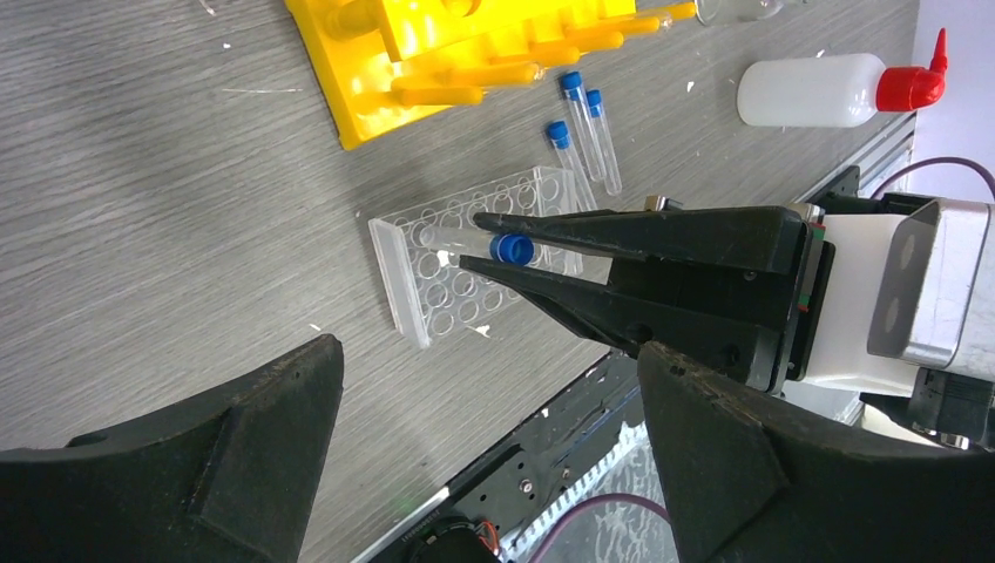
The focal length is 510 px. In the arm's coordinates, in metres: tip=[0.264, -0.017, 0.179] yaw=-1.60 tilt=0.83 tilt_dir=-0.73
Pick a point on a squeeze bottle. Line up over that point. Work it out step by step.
Squeeze bottle: at (831, 90)
Spot straight below the gripper: (317, 250)
Error right in the image ~ 0.409 m
Error up in the image ~ 0.100 m
Image right, in the arm's axes = (cos(yaw), sin(yaw)) = (cos(-1.60), sin(-1.60)) = (-0.029, -1.000)
Image up, in the arm's axes = (-sin(yaw), cos(yaw)) = (1.000, -0.029)
Move = error right * image right + error up * image up = 0.409 * (-0.029, -1.000) + 0.100 * (1.000, -0.029) = (0.088, -0.412) m
Goal = tip + move = (0.264, -0.017) + (0.088, -0.412) = (0.352, -0.429) m
Length of the move = sqrt(0.088**2 + (-0.412)**2) = 0.421 m
Lined up before the move (within 0.02 m)? 0.421 >= 0.02, so no
